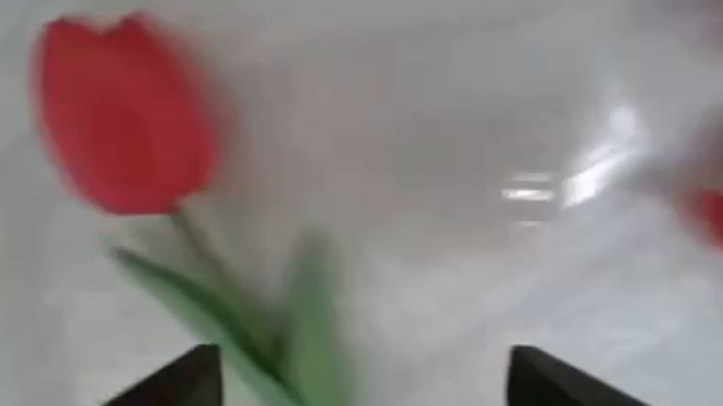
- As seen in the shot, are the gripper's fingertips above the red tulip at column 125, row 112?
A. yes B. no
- B
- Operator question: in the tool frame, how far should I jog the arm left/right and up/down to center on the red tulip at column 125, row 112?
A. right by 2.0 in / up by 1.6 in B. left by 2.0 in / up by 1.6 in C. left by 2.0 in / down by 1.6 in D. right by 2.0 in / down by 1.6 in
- B
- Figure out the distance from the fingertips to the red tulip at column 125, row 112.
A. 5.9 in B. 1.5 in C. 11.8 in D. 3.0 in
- D
